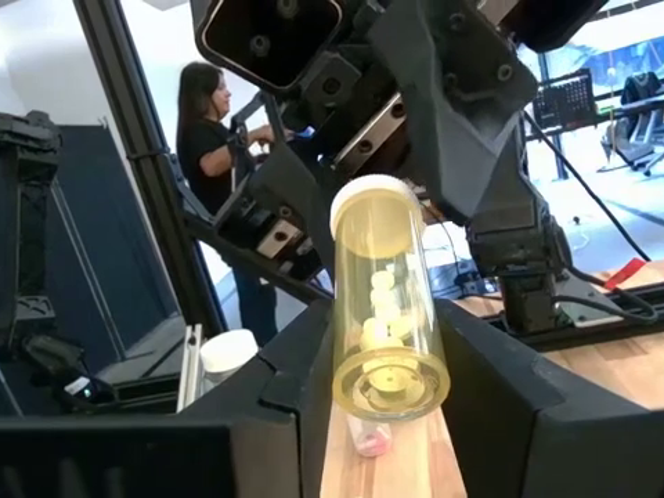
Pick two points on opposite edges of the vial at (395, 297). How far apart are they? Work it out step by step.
Physical size ~ 2.1 cm
Edge pixels: (336, 298), (431, 297)
Size in the image = sqrt((431 - 336)**2 + (298 - 297)**2) = 95 px
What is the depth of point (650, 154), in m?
3.898
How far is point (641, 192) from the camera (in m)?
3.748
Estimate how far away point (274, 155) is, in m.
0.175
